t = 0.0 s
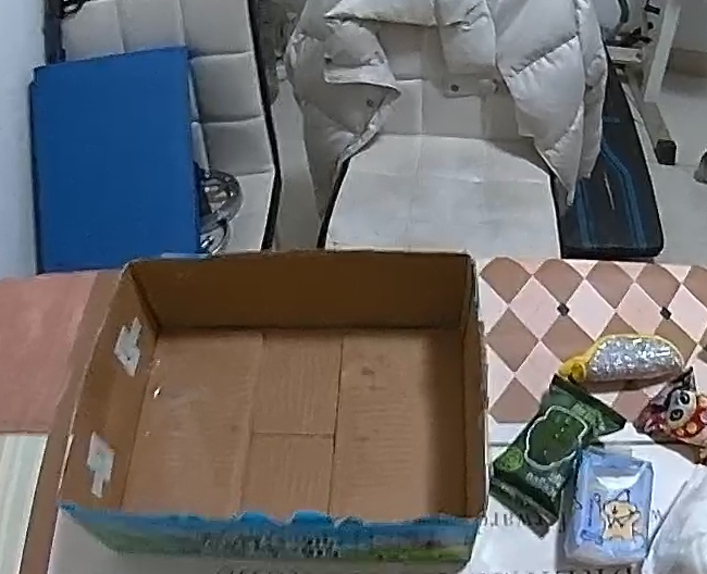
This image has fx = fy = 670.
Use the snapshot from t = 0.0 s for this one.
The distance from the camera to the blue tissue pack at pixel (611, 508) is 51.2 cm.
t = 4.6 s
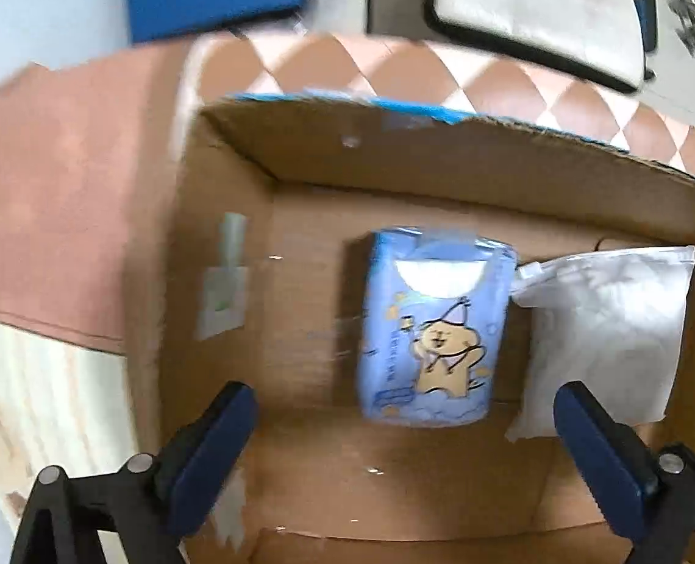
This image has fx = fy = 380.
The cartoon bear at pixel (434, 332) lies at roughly 18.0 cm from the camera.
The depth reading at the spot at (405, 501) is 22.7 cm.
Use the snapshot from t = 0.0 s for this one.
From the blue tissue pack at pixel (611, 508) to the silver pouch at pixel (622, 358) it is 15.5 cm.
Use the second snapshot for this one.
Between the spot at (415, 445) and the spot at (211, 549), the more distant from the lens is the spot at (415, 445).
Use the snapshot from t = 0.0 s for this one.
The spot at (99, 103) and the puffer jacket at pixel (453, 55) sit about 65.2 cm from each other.
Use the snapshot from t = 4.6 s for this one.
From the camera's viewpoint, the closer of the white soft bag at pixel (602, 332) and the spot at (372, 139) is the spot at (372, 139).
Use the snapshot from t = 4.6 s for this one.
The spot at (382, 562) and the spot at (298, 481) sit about 8.0 cm from each other.
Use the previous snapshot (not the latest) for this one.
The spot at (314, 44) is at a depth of 122.4 cm.
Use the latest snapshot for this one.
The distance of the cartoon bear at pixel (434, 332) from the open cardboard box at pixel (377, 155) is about 8.9 cm.
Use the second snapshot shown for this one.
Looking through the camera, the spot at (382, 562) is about 19.8 cm away.
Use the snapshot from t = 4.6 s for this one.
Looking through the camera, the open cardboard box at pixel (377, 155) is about 14.8 cm away.
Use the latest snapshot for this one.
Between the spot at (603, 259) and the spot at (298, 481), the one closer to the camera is the spot at (603, 259).
